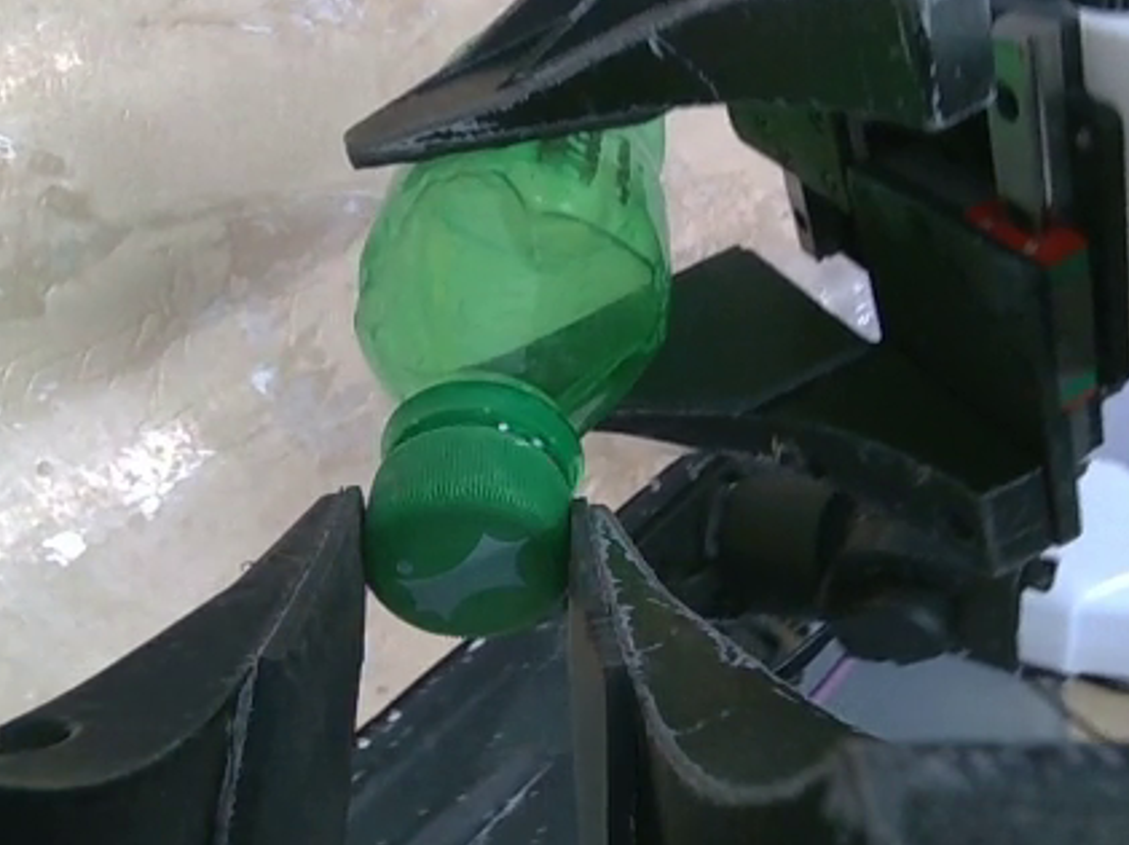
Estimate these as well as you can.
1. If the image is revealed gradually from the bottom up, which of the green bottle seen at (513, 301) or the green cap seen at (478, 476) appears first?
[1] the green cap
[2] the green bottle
1
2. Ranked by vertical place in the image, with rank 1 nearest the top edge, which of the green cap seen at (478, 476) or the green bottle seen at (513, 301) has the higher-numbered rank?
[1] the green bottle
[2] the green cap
2
